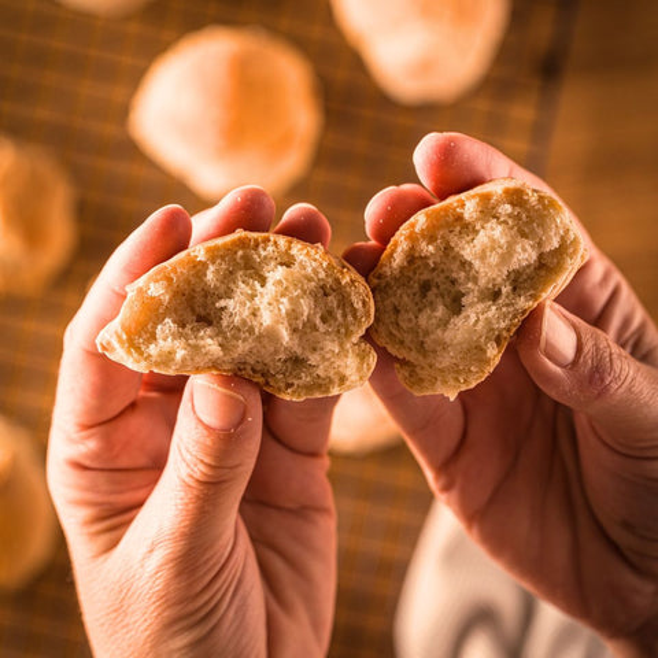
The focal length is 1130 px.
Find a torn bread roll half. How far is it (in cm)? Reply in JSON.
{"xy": [248, 315], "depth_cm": 27.4}
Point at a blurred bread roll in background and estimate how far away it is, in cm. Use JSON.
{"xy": [229, 111], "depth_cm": 44.7}
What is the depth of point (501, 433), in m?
0.36
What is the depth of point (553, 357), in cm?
27.5
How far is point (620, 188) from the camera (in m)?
0.51
